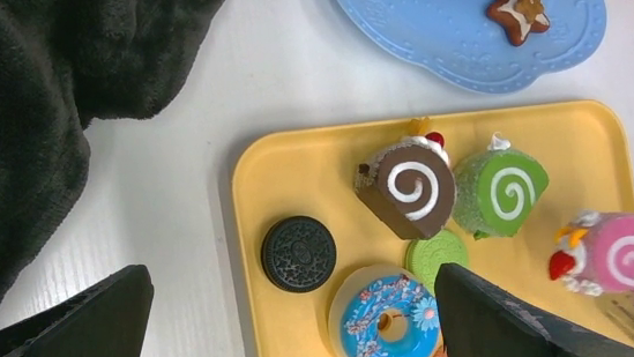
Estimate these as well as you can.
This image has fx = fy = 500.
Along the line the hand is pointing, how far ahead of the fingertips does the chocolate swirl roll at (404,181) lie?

Around 4.8 inches forward.

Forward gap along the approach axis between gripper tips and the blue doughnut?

That'd be 2.7 inches.

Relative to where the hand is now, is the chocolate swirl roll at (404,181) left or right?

Right!

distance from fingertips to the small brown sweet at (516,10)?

12.0 inches in a straight line.

